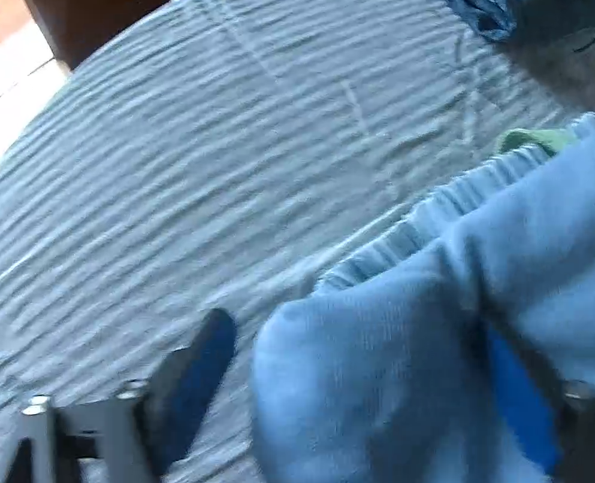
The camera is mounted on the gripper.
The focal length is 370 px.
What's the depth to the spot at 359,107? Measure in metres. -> 0.168 m.
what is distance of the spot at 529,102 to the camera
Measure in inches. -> 6.8 in.
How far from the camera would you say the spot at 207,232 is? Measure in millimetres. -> 148 mm.
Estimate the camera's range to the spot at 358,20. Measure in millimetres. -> 189 mm.
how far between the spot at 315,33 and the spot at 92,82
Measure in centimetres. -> 13.4 cm.
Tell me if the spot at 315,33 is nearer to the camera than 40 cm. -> Yes.
